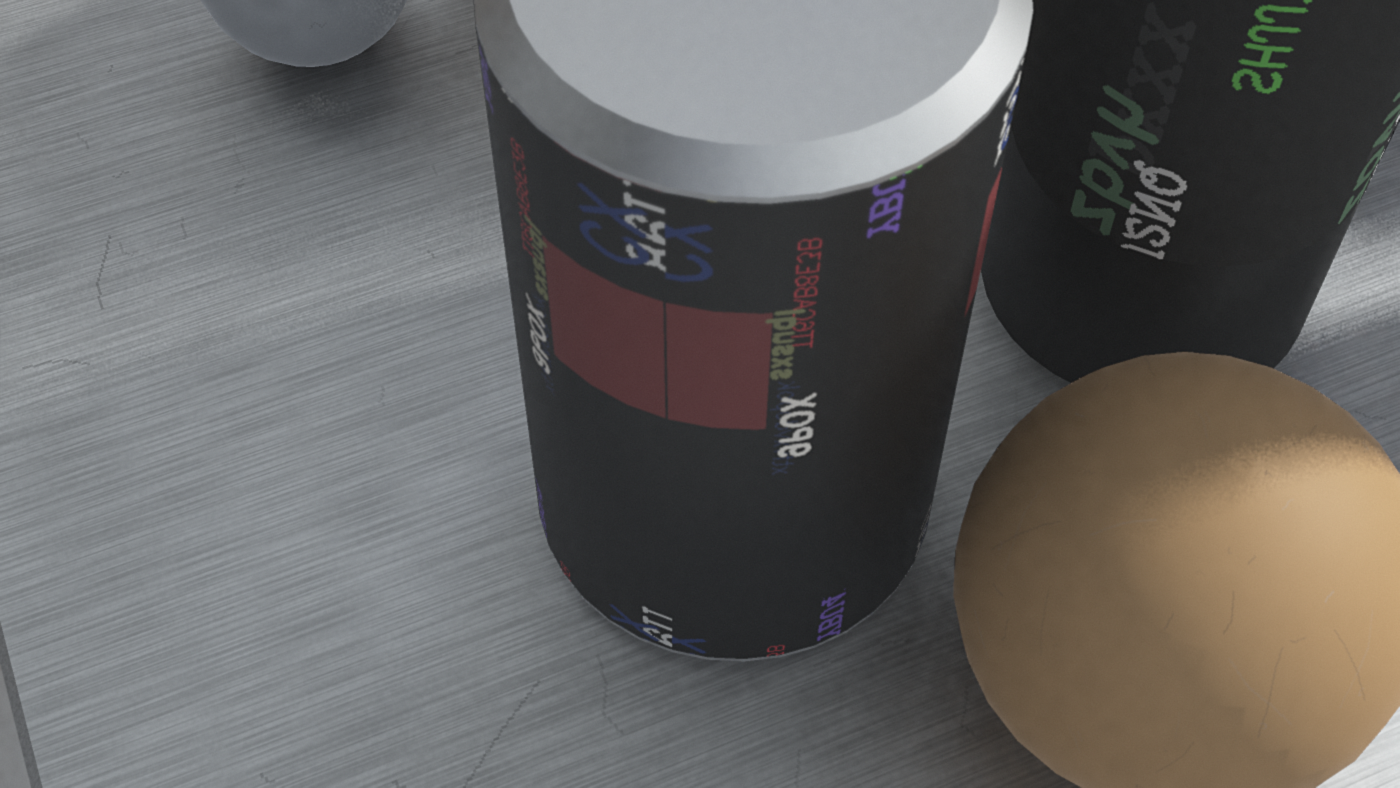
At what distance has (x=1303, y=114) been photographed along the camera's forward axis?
27.0cm

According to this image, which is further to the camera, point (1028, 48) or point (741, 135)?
point (1028, 48)

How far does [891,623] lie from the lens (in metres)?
0.308

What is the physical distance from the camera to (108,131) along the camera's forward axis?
1.203 ft

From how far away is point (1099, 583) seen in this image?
0.247 metres

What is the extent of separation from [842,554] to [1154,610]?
0.051 metres

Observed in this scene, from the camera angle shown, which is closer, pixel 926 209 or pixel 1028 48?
pixel 926 209

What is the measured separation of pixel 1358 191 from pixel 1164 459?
7.8 cm

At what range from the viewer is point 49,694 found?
30.0 cm

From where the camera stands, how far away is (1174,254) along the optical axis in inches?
11.73

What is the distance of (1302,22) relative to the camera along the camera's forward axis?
25.5 cm

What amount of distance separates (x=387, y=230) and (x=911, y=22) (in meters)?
0.162

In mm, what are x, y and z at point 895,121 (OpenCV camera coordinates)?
(21, -30, 207)

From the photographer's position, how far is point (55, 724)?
0.976ft

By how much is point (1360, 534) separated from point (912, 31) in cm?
9.2

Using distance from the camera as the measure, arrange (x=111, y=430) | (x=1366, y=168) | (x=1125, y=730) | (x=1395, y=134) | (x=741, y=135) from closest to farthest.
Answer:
(x=741, y=135)
(x=1125, y=730)
(x=1366, y=168)
(x=111, y=430)
(x=1395, y=134)

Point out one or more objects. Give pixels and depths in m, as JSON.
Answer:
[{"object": "can", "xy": [743, 291], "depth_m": 0.219}]

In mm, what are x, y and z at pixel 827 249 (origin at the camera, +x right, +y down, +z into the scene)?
(14, -16, 214)
